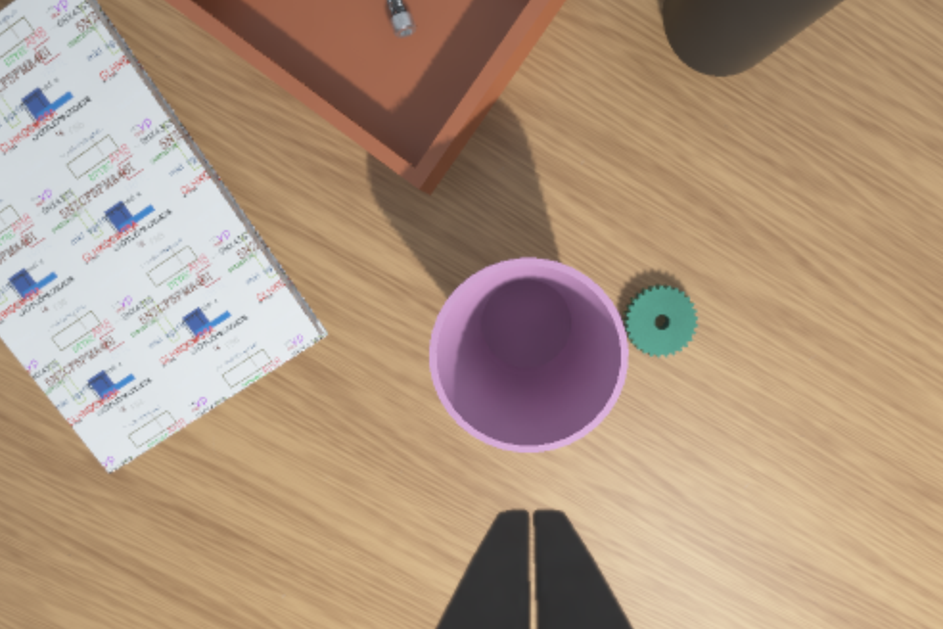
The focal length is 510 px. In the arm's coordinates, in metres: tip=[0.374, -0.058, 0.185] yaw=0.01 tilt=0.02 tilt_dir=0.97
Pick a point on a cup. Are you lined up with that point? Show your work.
Cup: at (528, 355)
Where the gripper would land: (524, 343)
Error right in the image ≈ 0.002 m
Error up in the image ≈ -0.007 m
Image right, in the arm's axes = (cos(yaw), sin(yaw)) = (cos(0.01), sin(0.01)) = (1.000, 0.010)
Image up, in the arm's axes = (-sin(yaw), cos(yaw)) = (-0.010, 1.000)
Move = error right * image right + error up * image up = 0.002 * (1.000, 0.010) + (-0.007) * (-0.010, 1.000) = (0.002, -0.007) m
Target = tip + move = (0.374, -0.058) + (0.002, -0.007) = (0.376, -0.065) m
Distance to move = sqrt(0.002^2 + (-0.007)^2) = 0.007 m
Lined up (within 0.02 m)? 0.007 < 0.02, so yes
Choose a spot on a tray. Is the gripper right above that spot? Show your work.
Tray: at (332, 2)
Where the gripper would land: (524, 343)
Error right in the image ≈ -0.098 m
Error up in the image ≈ 0.186 m
Image right, in the arm's axes = (cos(yaw), sin(yaw)) = (cos(0.01), sin(0.01)) = (1.000, 0.010)
Image up, in the arm's axes = (-sin(yaw), cos(yaw)) = (-0.010, 1.000)
Move = error right * image right + error up * image up = -0.098 * (1.000, 0.010) + 0.186 * (-0.010, 1.000) = (-0.100, 0.185) m
Target = tip + move = (0.374, -0.058) + (-0.100, 0.185) = (0.274, 0.127) m
Distance to move = sqrt((-0.100)^2 + 0.185^2) = 0.210 m
Lined up (within 0.02 m)? 0.210 >= 0.02, so no
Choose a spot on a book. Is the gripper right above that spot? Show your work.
Book: at (92, 225)
Where the gripper would land: (524, 343)
Error right in the image ≈ -0.236 m
Error up in the image ≈ 0.072 m
Image right, in the arm's axes = (cos(yaw), sin(yaw)) = (cos(0.01), sin(0.01)) = (1.000, 0.010)
Image up, in the arm's axes = (-sin(yaw), cos(yaw)) = (-0.010, 1.000)
Move = error right * image right + error up * image up = -0.236 * (1.000, 0.010) + 0.072 * (-0.010, 1.000) = (-0.237, 0.070) m
Target = tip + move = (0.374, -0.058) + (-0.237, 0.070) = (0.137, 0.012) m
Distance to move = sqrt((-0.237)^2 + 0.070^2) = 0.247 m
Lined up (within 0.02 m)? 0.247 >= 0.02, so no
